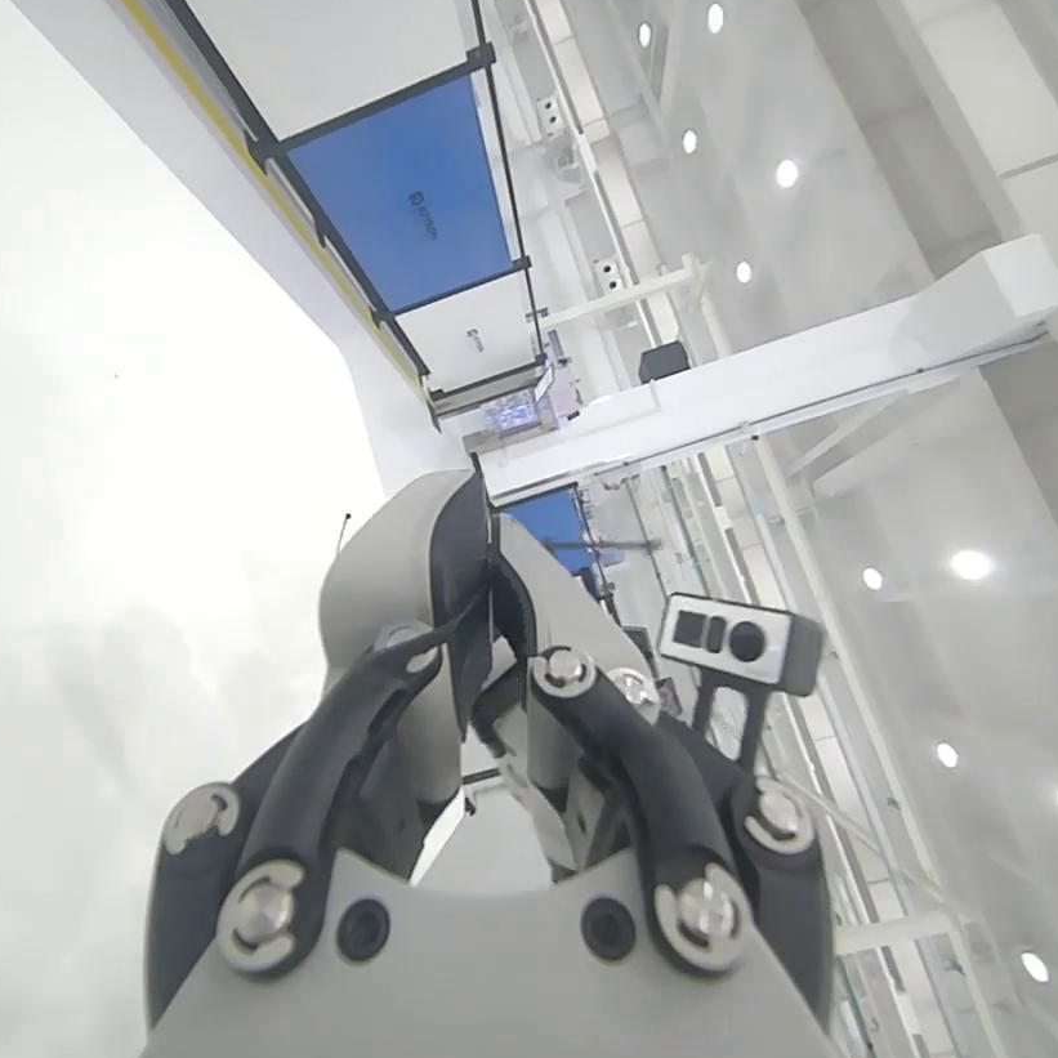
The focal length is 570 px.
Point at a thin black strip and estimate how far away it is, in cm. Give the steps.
Location: (481, 54)
Edges: (269, 154), (493, 52)
Size in the image = √((493 − 269)² + (154 − 52)²) = 246 px
Physical size ≈ 68.8 cm
Depth = focal length × physical size / size in the image = 570 × 68.8 / 246 = 159.4 cm
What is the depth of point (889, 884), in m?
4.16
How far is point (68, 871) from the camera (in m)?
0.21
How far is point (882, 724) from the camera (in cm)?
404.7
